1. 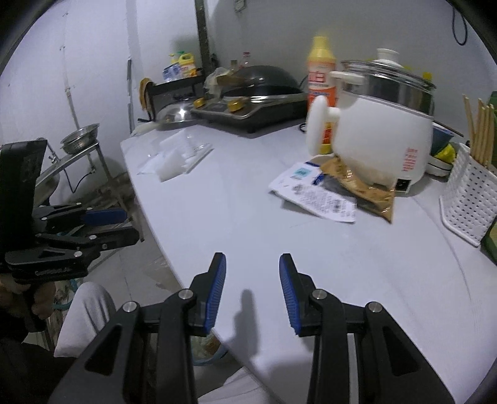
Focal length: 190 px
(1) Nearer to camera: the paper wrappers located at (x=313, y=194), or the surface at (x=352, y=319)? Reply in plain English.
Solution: The surface at (x=352, y=319) is nearer.
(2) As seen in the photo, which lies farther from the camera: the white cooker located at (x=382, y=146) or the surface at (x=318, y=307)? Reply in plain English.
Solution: That's the white cooker located at (x=382, y=146).
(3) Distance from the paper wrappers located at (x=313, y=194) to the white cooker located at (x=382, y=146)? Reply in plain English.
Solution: Straight line: 12.1 centimeters.
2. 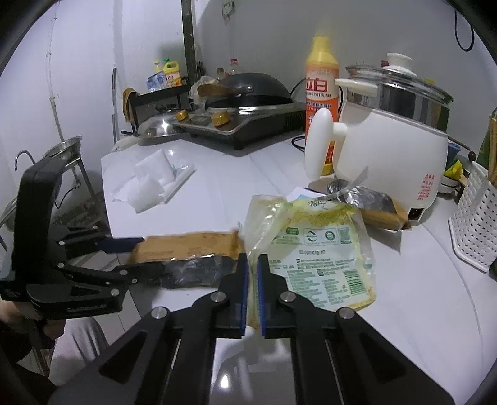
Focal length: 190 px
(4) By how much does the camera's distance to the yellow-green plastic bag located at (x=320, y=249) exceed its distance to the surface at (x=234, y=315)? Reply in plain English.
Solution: Just about 7.6 centimeters.
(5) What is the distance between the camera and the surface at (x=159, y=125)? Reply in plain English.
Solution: The surface at (x=159, y=125) sits about 61.7 centimeters away.
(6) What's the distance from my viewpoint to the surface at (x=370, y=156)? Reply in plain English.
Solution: 18.5 centimeters from the camera.
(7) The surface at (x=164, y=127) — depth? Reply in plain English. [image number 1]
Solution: 70.2 centimeters or so.
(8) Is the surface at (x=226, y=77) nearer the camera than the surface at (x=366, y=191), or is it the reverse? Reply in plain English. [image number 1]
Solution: The surface at (x=366, y=191) is nearer the lens.
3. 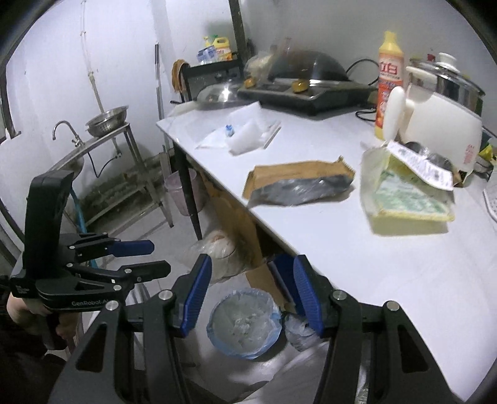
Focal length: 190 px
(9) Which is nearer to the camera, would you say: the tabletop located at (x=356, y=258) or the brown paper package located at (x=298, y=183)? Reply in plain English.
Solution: The tabletop, I think.
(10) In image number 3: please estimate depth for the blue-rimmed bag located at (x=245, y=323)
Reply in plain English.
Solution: Its depth is about 60.5 centimeters.
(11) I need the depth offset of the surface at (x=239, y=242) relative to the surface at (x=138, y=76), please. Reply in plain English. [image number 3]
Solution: Around -16.2 centimeters, I think.
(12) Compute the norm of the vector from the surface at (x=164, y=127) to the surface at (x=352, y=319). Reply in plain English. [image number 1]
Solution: 85.5 centimeters
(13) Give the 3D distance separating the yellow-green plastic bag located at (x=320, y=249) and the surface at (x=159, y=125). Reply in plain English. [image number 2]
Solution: 71.4 centimeters
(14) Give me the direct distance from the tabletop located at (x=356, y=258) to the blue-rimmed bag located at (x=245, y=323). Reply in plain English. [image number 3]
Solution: About 60.8 centimeters apart.
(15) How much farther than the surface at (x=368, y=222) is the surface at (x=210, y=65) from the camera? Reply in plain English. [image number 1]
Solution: Depth difference is 72.4 centimeters.
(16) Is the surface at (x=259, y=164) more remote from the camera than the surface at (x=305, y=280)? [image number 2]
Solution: Yep
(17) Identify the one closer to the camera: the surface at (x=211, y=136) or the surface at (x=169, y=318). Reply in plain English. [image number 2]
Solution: The surface at (x=169, y=318) is in front.
